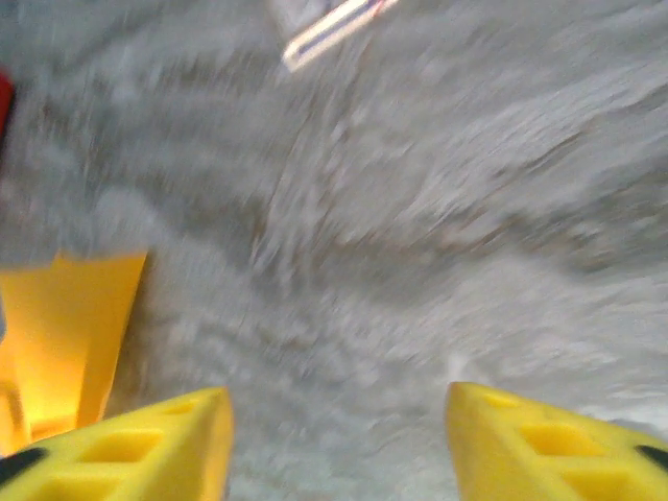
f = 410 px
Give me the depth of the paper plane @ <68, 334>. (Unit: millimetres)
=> 253 millimetres
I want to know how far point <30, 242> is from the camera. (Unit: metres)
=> 0.349 metres
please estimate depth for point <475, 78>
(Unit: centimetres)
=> 23.5 centimetres
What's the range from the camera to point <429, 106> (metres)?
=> 0.241 metres
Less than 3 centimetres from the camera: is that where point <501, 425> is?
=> no
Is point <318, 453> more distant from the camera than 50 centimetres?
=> no
